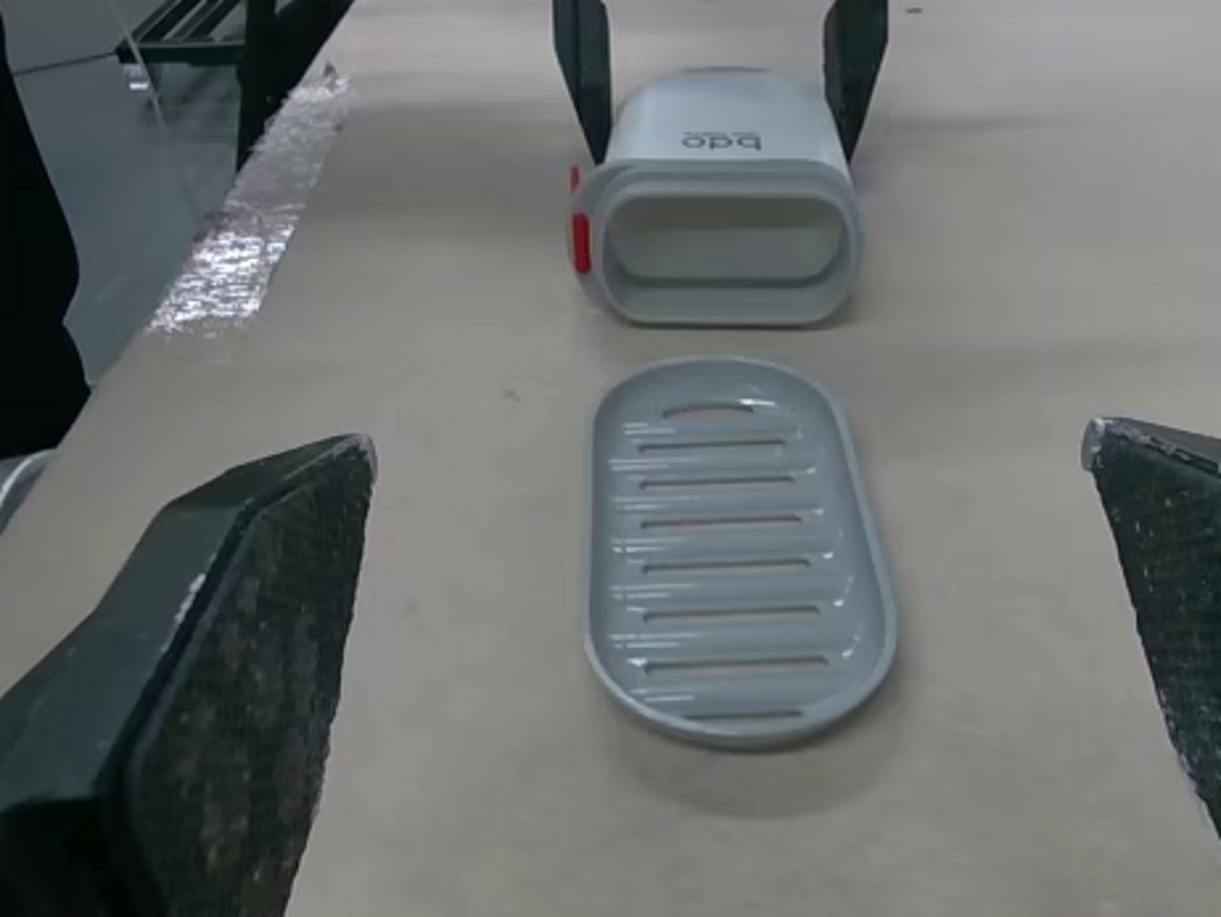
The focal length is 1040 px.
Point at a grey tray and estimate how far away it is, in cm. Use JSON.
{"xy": [733, 550], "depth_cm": 19.7}
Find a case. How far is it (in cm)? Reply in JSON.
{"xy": [722, 199], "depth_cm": 24.4}
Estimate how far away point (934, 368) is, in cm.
24.7
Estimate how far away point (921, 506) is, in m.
0.210
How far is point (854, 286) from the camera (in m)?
0.275
